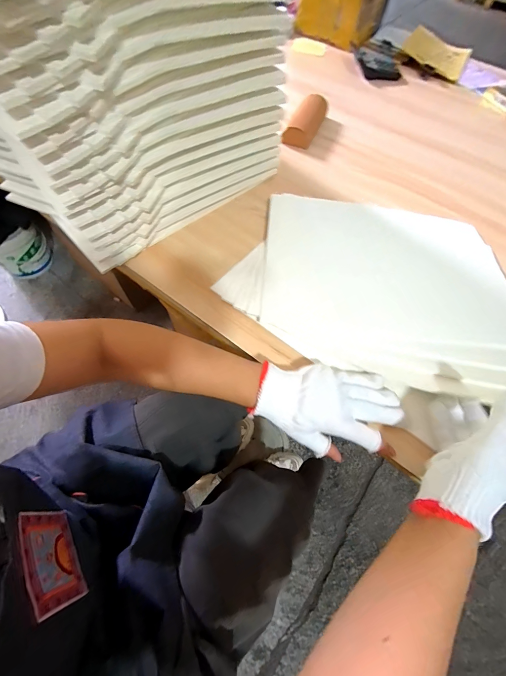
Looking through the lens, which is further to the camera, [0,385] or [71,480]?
[71,480]

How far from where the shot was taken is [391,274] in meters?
0.450

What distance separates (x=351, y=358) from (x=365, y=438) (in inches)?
4.11

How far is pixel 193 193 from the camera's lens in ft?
1.511

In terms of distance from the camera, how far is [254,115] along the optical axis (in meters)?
0.432

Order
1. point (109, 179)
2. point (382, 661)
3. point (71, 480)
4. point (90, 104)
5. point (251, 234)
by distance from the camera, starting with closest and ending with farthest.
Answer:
point (382, 661)
point (90, 104)
point (109, 179)
point (71, 480)
point (251, 234)

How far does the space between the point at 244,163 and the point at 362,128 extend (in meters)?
0.394

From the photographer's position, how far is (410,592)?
0.708 feet

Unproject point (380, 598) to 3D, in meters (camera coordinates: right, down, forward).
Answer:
(0.101, 0.207, 0.225)

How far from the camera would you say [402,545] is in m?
0.246

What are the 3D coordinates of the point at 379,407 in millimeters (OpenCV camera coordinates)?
(150, 82, 335)

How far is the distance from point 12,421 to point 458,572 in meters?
1.421

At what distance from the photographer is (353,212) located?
0.490 metres

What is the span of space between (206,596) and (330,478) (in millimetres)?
848

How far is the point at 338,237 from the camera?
1.537 ft

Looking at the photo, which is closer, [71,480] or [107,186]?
[107,186]

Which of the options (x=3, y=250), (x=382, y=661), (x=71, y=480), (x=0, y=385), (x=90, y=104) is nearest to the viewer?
(x=382, y=661)

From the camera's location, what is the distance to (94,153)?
30.5 centimetres

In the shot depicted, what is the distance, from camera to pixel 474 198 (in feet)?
1.874

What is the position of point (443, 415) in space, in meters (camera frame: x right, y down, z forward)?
(0.223, 0.090, 0.331)

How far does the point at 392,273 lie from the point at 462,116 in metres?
0.621

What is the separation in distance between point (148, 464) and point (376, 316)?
1.291ft

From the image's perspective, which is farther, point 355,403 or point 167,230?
point 167,230
